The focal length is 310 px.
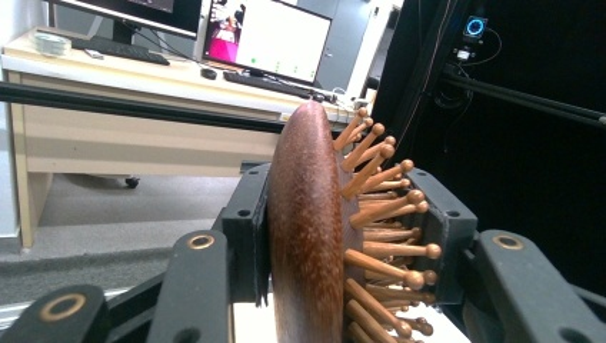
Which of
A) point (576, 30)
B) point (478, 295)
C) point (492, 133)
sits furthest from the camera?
point (492, 133)

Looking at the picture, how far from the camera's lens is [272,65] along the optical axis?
1.626 metres

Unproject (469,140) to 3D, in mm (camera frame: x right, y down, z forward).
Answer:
(699, -130, 1302)

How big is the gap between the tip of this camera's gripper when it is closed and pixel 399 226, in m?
0.027

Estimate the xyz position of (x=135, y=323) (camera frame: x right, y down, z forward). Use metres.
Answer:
(-0.035, 0.031, 0.063)

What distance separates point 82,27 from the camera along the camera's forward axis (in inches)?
63.67

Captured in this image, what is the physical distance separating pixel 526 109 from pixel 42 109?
1.667 meters

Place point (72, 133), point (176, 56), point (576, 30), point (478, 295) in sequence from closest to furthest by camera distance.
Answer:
point (478, 295) → point (576, 30) → point (72, 133) → point (176, 56)

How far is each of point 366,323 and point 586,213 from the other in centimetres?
123.9

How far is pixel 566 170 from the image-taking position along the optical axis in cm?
99.6

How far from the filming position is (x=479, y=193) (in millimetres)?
1270

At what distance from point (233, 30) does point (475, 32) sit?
105.2 centimetres

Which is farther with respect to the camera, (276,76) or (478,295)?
(276,76)

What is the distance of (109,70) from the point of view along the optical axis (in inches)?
40.86

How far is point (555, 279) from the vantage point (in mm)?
60

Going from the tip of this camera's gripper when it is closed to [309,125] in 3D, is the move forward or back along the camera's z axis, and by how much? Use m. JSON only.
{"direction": "back", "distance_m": 0.025}

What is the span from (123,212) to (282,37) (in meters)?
1.177

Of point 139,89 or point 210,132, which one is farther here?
point 210,132

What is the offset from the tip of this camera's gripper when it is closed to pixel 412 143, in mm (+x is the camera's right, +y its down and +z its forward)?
(472, -131, 1260)

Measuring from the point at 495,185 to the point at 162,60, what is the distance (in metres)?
1.456

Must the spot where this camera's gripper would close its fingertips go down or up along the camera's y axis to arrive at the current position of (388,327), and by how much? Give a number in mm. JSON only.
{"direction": "down", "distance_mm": 32}

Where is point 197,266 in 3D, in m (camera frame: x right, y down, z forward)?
(-0.022, 0.020, 0.064)

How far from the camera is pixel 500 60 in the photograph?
116.4 centimetres

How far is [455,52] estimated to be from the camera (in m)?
1.260

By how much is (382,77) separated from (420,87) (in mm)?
165

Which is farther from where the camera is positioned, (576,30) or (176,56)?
(176,56)

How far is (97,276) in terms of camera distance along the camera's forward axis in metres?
1.153
